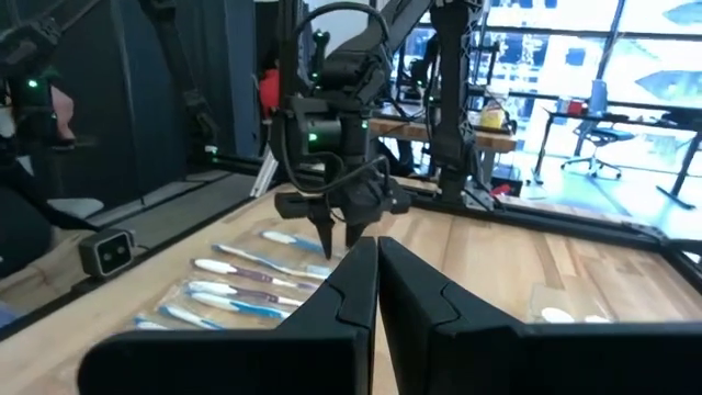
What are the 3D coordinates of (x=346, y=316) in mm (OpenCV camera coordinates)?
(-1, 21, 61)

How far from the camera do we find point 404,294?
0.251ft

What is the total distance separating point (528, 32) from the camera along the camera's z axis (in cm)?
397.5

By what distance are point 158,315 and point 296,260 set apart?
184 millimetres

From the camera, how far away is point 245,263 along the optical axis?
0.482 metres

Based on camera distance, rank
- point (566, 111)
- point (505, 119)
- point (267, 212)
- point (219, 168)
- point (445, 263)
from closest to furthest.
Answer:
point (445, 263), point (267, 212), point (219, 168), point (505, 119), point (566, 111)

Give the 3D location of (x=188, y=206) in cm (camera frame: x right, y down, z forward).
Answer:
(-119.5, 9.1, 264.8)

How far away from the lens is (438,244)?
23.23 inches

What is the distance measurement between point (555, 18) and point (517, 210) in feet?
13.625

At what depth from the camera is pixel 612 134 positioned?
382.2 centimetres

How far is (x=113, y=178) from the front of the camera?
247.4 centimetres

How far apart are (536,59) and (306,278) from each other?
4.509 metres

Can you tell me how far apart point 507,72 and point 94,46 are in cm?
401.5

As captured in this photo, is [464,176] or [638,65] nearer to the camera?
[464,176]

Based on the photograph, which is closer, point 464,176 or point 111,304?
point 111,304

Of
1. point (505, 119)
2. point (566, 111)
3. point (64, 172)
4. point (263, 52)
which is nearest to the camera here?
point (505, 119)

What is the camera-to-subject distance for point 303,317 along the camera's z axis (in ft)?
0.201

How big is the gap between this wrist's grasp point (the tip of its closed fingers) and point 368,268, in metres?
0.028

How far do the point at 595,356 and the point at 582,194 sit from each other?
12.944ft

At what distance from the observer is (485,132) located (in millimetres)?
1703

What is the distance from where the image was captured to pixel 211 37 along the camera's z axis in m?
2.927

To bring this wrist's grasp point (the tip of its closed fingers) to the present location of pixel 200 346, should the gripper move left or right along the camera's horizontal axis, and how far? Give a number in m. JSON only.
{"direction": "left", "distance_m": 0.025}

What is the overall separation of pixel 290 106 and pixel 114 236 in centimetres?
26.1

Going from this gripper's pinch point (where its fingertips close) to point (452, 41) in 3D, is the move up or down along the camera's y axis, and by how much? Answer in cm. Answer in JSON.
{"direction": "up", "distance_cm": 26.9}

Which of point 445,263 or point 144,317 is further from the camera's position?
point 445,263

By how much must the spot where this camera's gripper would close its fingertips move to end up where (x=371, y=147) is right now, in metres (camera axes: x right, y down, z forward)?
(0.018, -0.079, 0.349)

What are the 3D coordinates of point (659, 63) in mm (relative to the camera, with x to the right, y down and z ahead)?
(3192, -1348, 3632)
